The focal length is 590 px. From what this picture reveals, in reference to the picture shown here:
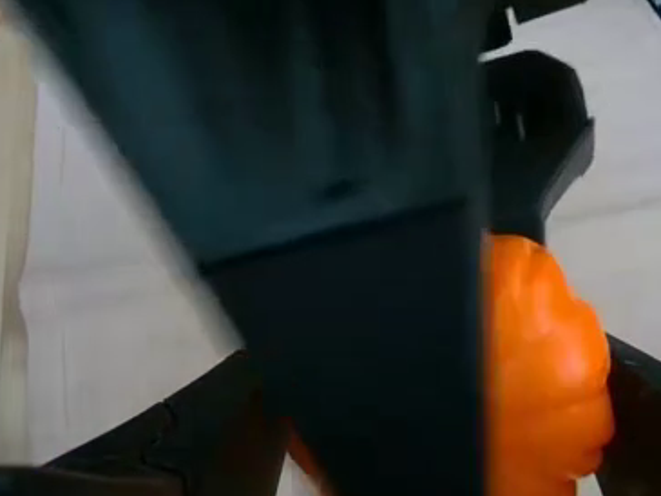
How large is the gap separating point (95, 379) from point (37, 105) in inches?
7.27

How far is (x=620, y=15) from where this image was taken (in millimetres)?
455

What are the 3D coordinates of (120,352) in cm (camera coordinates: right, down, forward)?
(-9.3, 4.7, 27.0)

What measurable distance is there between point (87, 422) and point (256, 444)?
19.6cm

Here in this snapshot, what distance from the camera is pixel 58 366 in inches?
10.44

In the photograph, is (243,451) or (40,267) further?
(40,267)

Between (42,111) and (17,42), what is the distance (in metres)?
0.070

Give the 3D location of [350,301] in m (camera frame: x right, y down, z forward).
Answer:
(0.002, 0.006, 0.064)

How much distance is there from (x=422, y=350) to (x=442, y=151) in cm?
2.2

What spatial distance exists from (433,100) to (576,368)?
0.125 ft

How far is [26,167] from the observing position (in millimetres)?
333

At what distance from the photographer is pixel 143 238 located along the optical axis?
0.307 metres

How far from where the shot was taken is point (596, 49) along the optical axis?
1.393ft

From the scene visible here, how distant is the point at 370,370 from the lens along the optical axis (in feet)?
0.215

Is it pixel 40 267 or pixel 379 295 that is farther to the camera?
pixel 40 267

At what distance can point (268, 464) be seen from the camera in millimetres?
89

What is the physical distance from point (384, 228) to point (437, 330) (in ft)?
0.042

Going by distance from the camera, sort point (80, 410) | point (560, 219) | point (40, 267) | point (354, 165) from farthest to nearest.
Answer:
1. point (560, 219)
2. point (40, 267)
3. point (80, 410)
4. point (354, 165)

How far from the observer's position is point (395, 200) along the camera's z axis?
6.1 centimetres

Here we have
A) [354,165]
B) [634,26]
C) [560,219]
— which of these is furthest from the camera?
[634,26]

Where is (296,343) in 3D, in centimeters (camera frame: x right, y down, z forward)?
(-0.4, 1.1, 6.5)

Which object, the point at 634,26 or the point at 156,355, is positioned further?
the point at 634,26

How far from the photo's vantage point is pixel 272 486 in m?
0.091
